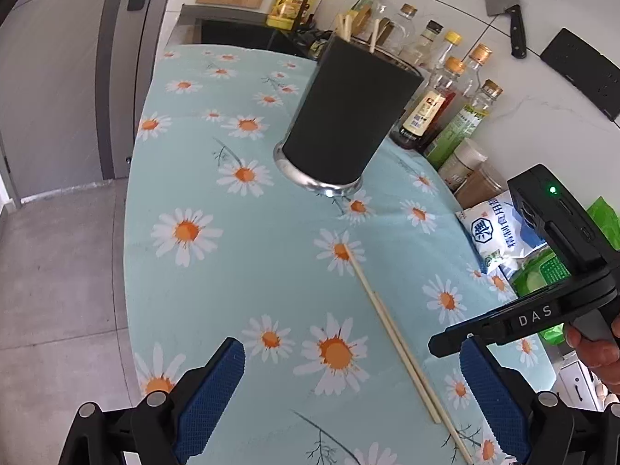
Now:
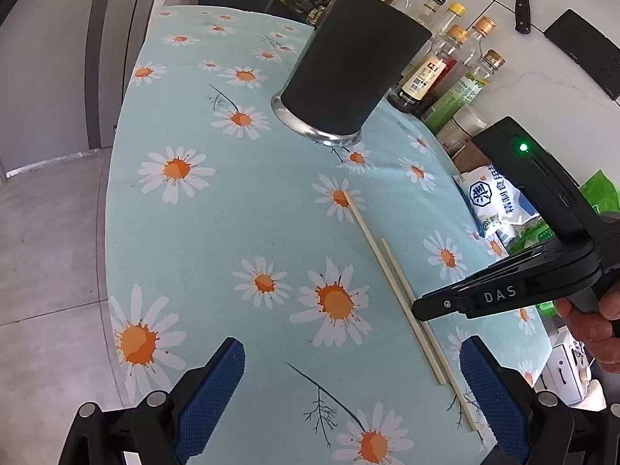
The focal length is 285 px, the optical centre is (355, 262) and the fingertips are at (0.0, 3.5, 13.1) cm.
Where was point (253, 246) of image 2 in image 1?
[259, 306]
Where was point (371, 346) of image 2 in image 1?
[369, 392]
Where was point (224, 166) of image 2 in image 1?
[230, 226]
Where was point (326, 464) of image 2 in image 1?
out of view
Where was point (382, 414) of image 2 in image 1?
[377, 452]
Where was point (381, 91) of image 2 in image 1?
[378, 138]
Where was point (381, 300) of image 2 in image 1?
[379, 349]
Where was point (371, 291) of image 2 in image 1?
[369, 341]
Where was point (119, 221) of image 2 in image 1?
[136, 283]
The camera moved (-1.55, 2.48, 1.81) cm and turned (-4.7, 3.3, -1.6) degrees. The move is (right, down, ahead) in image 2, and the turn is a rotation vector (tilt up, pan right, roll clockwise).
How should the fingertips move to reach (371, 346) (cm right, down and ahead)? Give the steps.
Match in image 1: (369, 392)
Lens distortion: small
Without the rotation = (369, 392) rotated by (4.7, -3.3, 1.6) degrees = (349, 365)
Disparity in x = 349 - 371 = -22 px
Pixels from centre = 349 - 355 = -6 px
Depth = (focal length * move right - pixels from centre * move ahead) / disparity = (285 * (-1.55) - (-6) * 1.81) / (-22) = (-441.75 - (-10.86)) / (-22) = -430.89 / (-22) = 19.6 cm
Right of the camera = (x - centre x) * depth / focal length = (371 - 355) * 19.6 / 285 = 1.1 cm
Down from the camera = (y - centre y) * depth / focal length = (346 - 262) * 19.6 / 285 = 5.8 cm
Offset = (right, down, depth) - fingertips = (1.1, 5.8, 19.6) - (0.0, 3.5, 13.1) = (1.1, 2.3, 6.5) cm
Is that point where the fingertips would close? no
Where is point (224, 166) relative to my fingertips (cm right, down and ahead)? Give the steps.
Match in image 1: (230, 226)
Lens distortion: too large to triangulate
Depth by eye ~ 20.6 cm
Right of the camera ~ -10.7 cm
Down from the camera ~ -7.9 cm
Offset = (right, down, depth) - fingertips = (-10.7, -7.9, 20.6) - (0.0, 3.5, 13.1) = (-10.7, -11.4, 7.5) cm
Is that point where the fingertips would close? no
